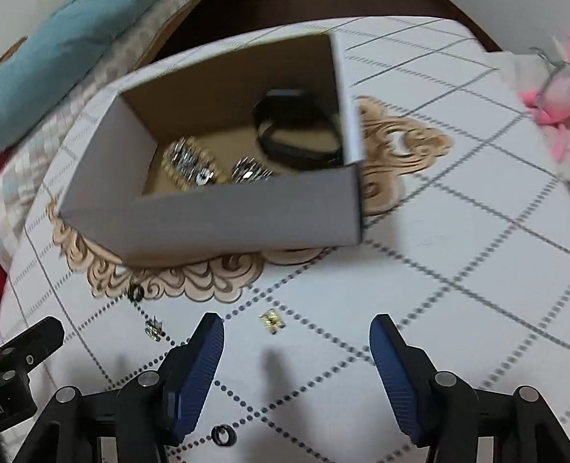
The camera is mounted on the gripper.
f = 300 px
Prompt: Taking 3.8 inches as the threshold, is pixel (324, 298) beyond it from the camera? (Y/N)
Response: Y

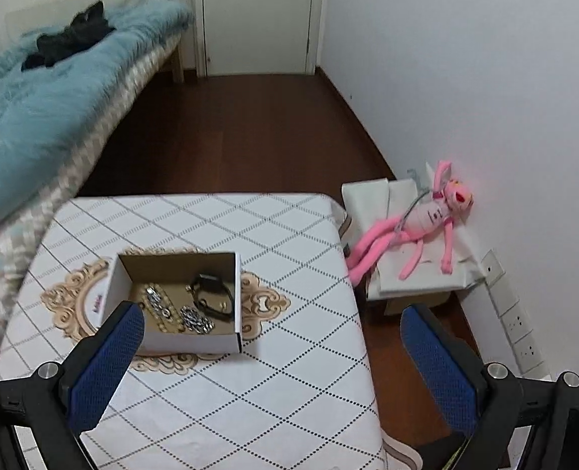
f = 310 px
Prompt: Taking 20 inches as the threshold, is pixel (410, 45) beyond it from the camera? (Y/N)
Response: Y

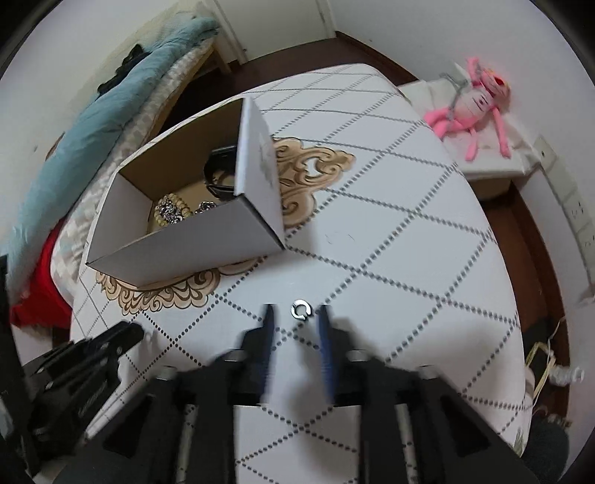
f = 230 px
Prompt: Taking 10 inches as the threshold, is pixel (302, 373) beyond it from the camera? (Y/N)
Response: N

